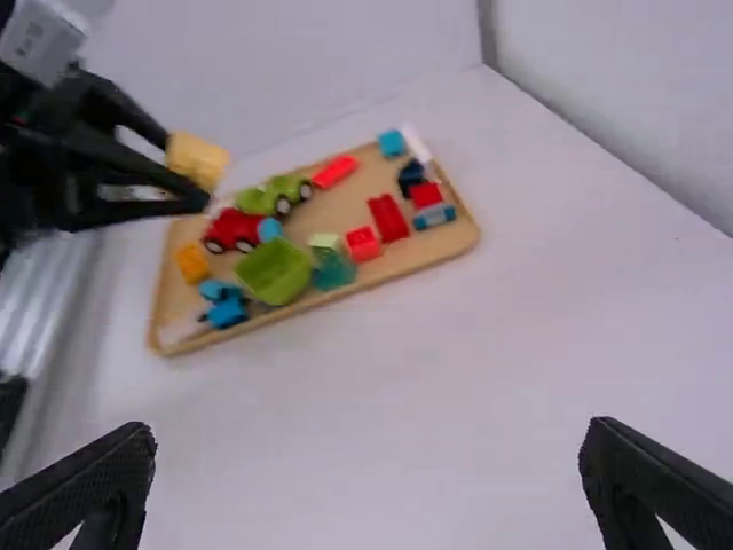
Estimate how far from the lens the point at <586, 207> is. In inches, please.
18.4 in, roughly.

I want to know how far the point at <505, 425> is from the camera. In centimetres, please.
33.5 cm or so.

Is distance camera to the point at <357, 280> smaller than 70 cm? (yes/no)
yes

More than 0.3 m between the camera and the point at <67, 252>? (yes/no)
yes

